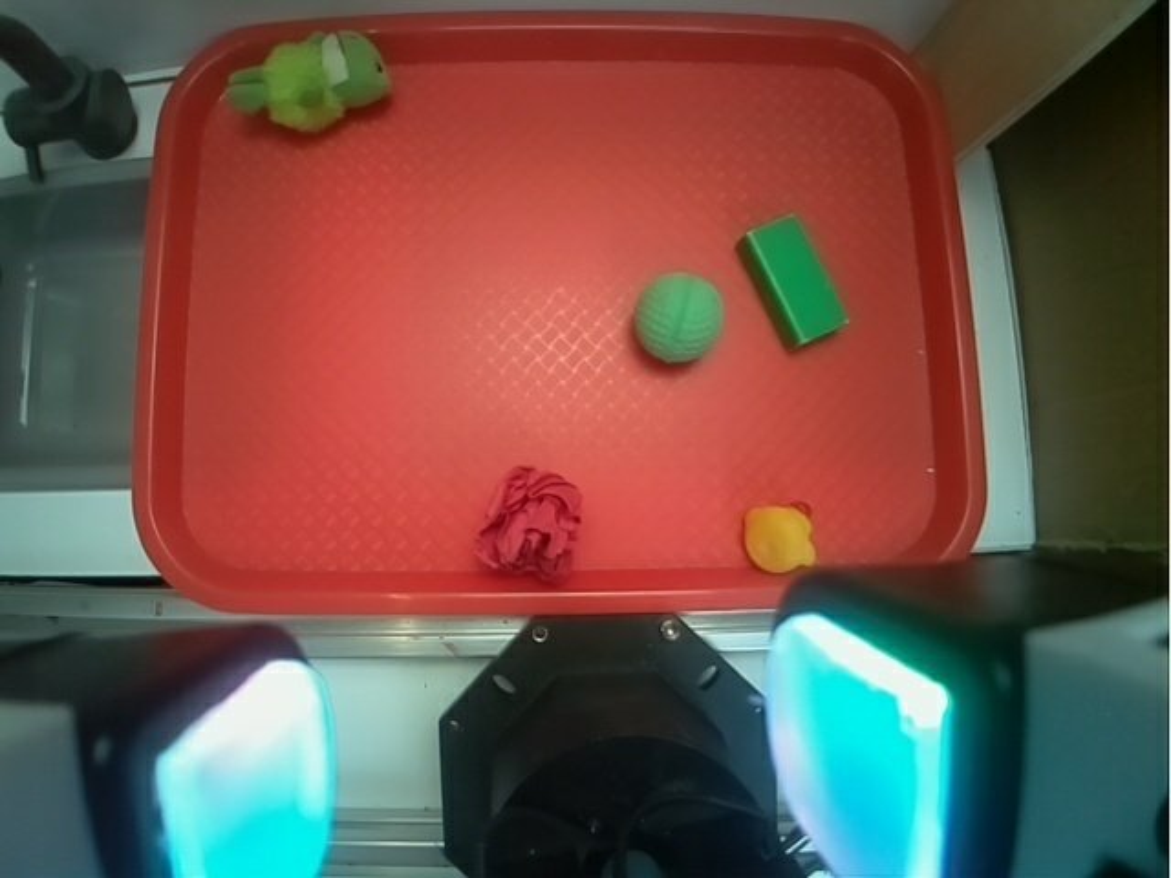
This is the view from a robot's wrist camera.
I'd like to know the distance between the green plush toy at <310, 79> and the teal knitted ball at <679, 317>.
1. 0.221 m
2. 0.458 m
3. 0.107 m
1.
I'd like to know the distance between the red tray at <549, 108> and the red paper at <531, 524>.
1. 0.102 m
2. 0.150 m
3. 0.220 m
3.
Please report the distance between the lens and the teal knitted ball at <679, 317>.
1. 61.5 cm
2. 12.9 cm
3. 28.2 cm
3.
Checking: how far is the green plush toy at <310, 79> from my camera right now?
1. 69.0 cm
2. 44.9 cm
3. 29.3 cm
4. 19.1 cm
3.
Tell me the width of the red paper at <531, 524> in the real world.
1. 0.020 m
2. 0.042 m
2.
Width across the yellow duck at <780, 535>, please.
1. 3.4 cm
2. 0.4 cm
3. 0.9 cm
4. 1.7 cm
1.
